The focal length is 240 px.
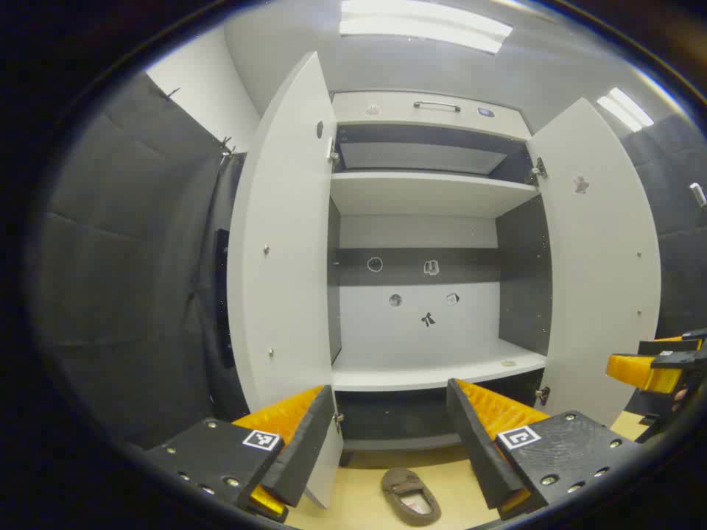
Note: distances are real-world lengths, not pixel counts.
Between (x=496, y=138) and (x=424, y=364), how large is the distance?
698mm

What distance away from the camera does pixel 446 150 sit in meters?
0.577

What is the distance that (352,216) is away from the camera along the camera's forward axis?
67.9 centimetres

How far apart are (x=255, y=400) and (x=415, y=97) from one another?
0.786 meters

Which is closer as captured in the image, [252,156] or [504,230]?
[252,156]

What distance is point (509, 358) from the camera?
0.416m

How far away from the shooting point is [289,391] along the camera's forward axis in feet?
0.667

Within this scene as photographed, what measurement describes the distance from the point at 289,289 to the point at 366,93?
25.75 inches

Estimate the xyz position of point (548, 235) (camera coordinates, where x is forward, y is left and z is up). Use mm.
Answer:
(401, -444, 80)

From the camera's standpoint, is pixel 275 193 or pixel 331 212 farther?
pixel 331 212

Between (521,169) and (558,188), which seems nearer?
(558,188)

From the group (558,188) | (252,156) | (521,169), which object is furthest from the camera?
(521,169)

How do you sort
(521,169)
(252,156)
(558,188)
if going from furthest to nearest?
(521,169)
(558,188)
(252,156)

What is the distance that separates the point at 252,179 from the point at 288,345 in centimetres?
18.3

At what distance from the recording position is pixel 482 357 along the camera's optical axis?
0.459 metres

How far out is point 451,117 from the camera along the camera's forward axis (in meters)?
0.470

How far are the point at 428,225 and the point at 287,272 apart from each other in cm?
52.1

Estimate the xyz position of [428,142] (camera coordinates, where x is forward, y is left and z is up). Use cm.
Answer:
(54.9, -19.6, 39.1)

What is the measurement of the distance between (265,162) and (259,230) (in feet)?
0.234

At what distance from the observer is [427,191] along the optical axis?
50.8cm

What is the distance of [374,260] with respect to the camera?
654mm

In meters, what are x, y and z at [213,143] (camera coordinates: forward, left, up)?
(1.078, 0.906, 0.847)

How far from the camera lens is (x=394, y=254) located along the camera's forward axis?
65.1 cm
